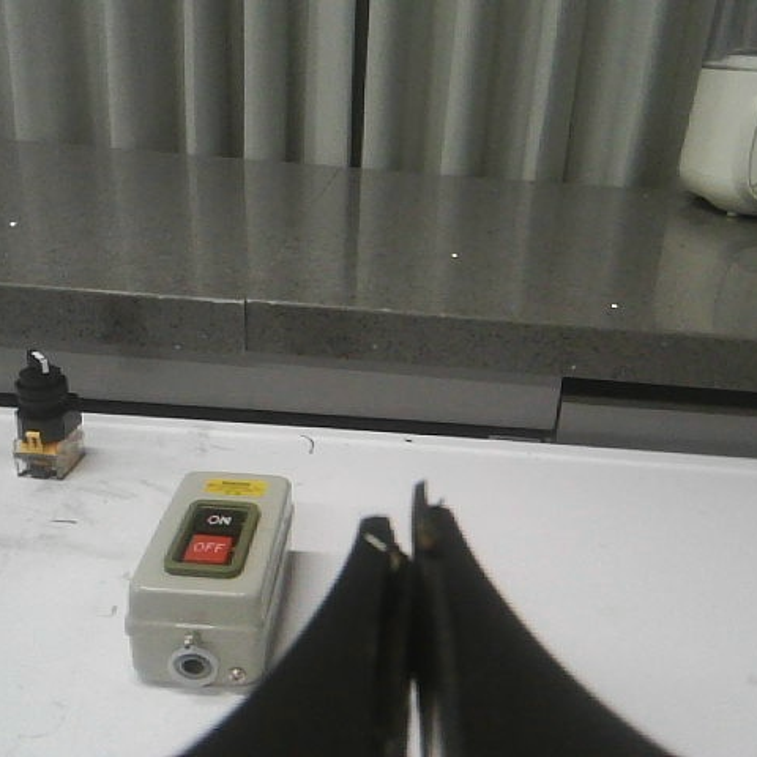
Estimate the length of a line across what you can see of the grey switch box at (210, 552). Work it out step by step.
True size ≈ 10.6 cm
Edge pixels: (193, 691), (221, 472)
Size in the image = √((221 - 193)² + (691 - 472)²) = 221 px
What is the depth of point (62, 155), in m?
1.003
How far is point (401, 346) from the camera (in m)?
0.530
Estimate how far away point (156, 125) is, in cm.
111.2
